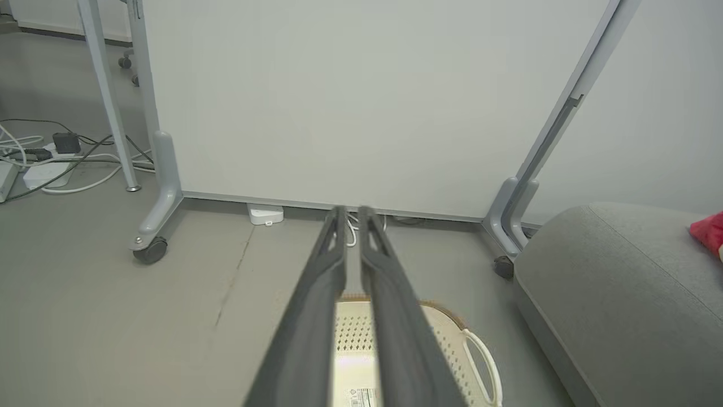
depth reading for the point at [344, 155] ... 72.4 cm
depth reading for the point at [641, 99] ... 71.3 cm
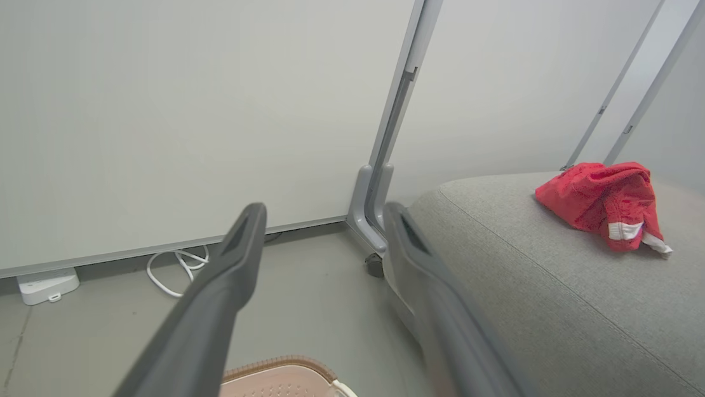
depth reading for the point at [472, 193] ... 56.3 cm
depth reading for the point at [96, 172] ... 50.1 cm
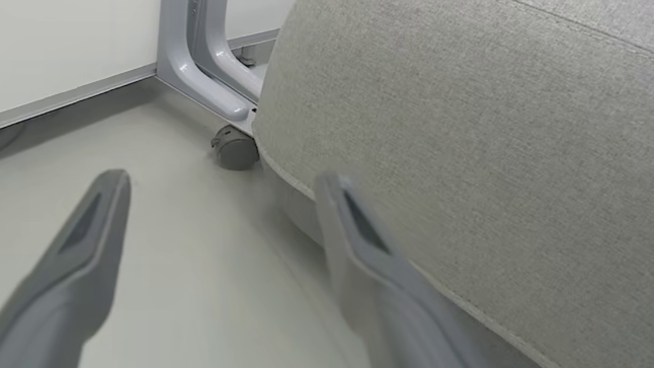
depth reading for the point at [377, 125] ... 39.6 cm
depth reading for the point at [328, 7] ... 40.2 cm
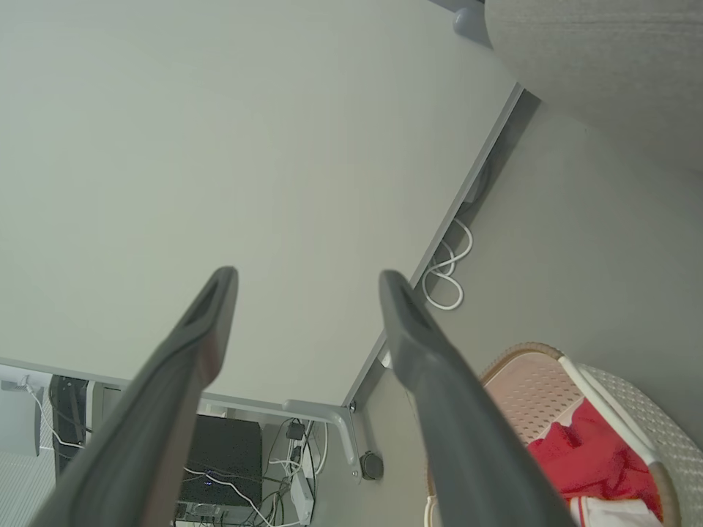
depth reading for the point at [211, 67] ... 55.0 cm
depth reading for the point at [4, 62] ... 47.6 cm
